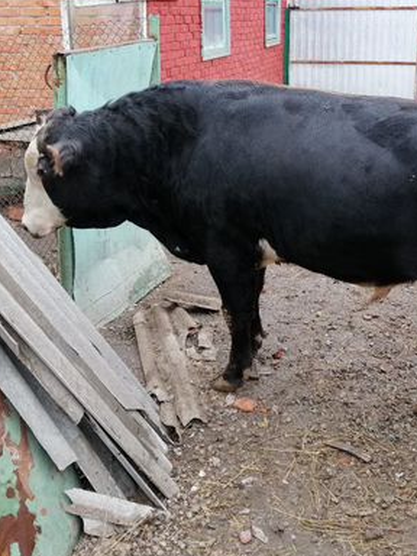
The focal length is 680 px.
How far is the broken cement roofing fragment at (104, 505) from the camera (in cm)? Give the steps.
Endpoints: (64, 494), (153, 516)
Real size ~ 37.3 cm
Size in the image = sqrt((153 - 64)**2 + (516 - 494)**2) = 92 px
Distance from the camera = focal length * real size / size in the image = 680 * 37.3 / 92 = 275.7 cm
